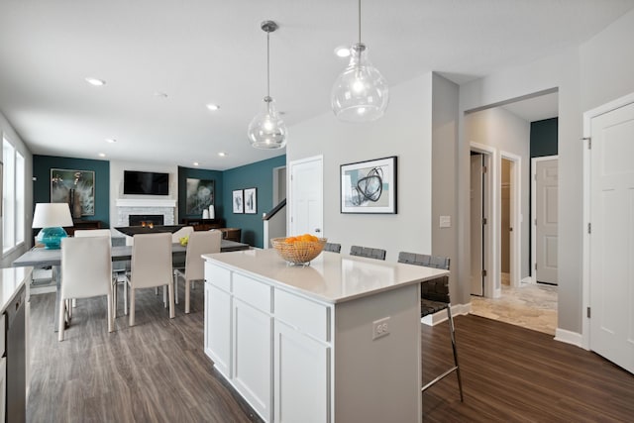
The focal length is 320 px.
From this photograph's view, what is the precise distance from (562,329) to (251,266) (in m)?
2.97

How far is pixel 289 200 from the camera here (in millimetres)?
5523

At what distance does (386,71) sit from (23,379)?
361cm

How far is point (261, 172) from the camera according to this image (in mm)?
8930

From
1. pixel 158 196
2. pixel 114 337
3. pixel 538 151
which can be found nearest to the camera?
pixel 114 337

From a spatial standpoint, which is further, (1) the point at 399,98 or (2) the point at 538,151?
(2) the point at 538,151

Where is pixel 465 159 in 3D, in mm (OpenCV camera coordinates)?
(1717, -597, 3725)

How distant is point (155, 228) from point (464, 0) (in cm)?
502

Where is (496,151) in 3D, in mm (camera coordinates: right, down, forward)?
(2527, -849, 4516)

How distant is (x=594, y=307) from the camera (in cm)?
271

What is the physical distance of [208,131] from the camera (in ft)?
18.9

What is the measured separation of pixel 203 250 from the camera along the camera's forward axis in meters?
3.95

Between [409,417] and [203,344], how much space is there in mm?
1990

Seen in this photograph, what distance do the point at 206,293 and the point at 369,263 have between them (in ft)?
4.24

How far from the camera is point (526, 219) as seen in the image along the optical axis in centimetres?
525

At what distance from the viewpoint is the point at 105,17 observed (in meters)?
2.32

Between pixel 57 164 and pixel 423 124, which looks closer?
pixel 423 124

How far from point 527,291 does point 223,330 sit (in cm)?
454

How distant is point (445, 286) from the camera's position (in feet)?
6.87

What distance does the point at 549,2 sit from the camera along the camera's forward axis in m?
2.26

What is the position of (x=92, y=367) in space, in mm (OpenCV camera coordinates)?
(-1759, 1219, 2520)

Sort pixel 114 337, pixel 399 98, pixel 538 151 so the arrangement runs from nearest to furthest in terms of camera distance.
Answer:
1. pixel 114 337
2. pixel 399 98
3. pixel 538 151

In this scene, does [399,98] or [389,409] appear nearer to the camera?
[389,409]
